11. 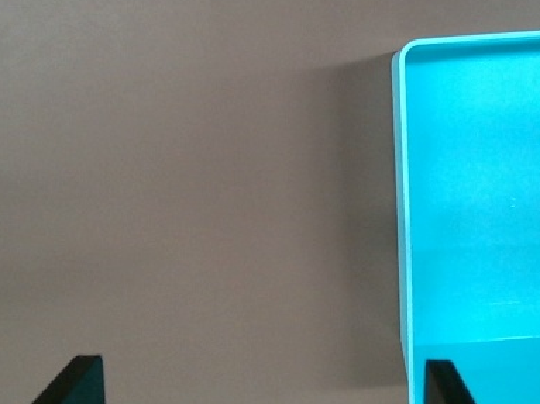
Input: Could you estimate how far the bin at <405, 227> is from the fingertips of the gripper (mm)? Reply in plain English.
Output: The distance separating the bin at <405, 227> from the fingertips is 291 mm.
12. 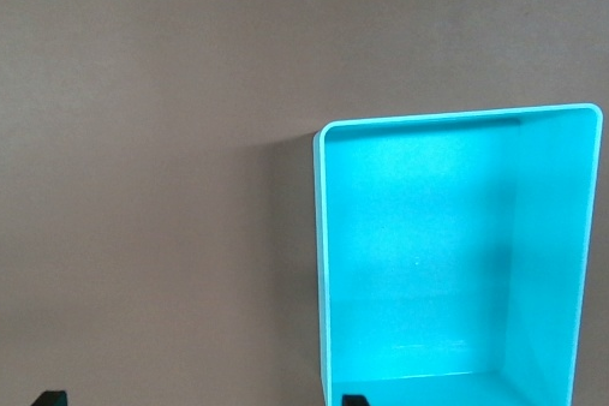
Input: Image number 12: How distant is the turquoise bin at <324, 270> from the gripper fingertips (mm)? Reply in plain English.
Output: Measured from the fingertips, the turquoise bin at <324, 270> is 285 mm away.
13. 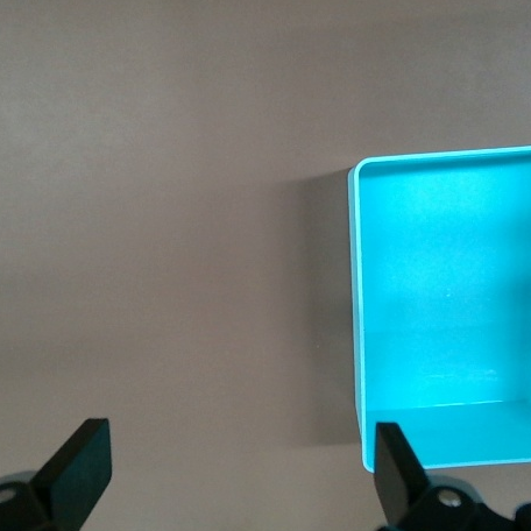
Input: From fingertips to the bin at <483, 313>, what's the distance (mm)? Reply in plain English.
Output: The straight-line distance between the gripper tips and the bin at <483, 313> is 449 mm.
